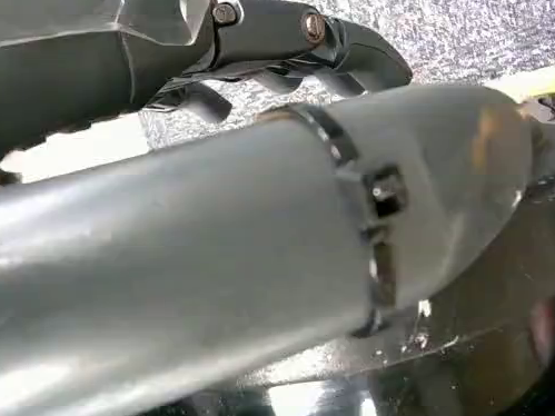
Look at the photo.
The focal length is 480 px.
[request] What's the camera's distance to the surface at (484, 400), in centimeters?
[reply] It's 9.0 cm away.
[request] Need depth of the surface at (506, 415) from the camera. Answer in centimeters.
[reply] Somewhere near 9.2 cm.
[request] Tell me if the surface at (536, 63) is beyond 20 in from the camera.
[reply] yes
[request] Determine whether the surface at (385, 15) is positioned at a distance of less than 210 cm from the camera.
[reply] yes
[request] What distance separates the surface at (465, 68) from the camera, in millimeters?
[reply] Approximately 792 mm.
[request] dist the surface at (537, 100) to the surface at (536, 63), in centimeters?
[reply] I'd say 5.7 cm.
